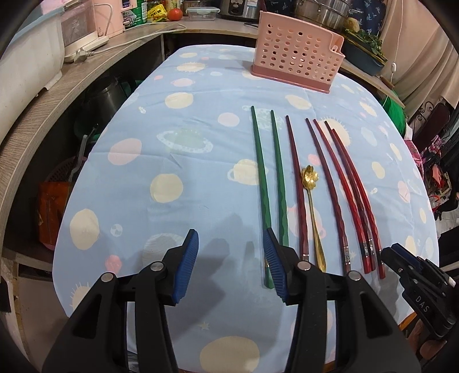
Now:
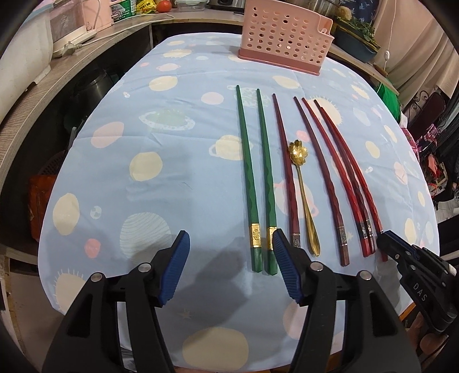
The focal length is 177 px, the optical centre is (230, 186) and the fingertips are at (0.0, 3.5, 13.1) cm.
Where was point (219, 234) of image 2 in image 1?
[235, 255]
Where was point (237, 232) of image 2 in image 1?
[253, 253]
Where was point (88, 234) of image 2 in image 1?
[108, 251]
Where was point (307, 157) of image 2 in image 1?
[318, 181]
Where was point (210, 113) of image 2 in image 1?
[227, 136]
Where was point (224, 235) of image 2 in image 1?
[240, 256]
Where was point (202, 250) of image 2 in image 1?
[221, 268]
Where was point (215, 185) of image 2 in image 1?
[233, 209]
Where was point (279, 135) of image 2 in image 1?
[292, 159]
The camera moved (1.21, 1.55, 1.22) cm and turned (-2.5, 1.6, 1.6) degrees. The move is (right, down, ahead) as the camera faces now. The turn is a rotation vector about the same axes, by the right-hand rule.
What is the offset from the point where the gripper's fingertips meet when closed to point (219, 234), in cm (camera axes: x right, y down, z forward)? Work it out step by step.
In image 1: (235, 255)
Lens distortion: too large to triangulate
Estimated depth ≈ 13.7 cm
Right of the camera ≈ -0.9 cm
Down from the camera ≈ 3.9 cm
From the fingertips = (right, down, depth) - fingertips = (-0.9, 3.9, 13.7) - (0.0, 3.5, 13.1) = (-0.9, 0.4, 0.6) cm
Between the fingers? maybe
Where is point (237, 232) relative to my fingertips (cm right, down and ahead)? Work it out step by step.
In image 1: (253, 253)
Lens distortion: too large to triangulate
Estimated depth ≈ 14.0 cm
Right of the camera = (x - centre x) × depth / focal length = (237 - 230) × 14.0 / 177 = 0.6 cm
Down from the camera = (y - centre y) × depth / focal length = (232 - 186) × 14.0 / 177 = 3.6 cm
From the fingertips = (right, down, depth) - fingertips = (0.6, 3.6, 14.0) - (0.0, 3.5, 13.1) = (0.6, 0.1, 0.9) cm
Between the fingers? maybe
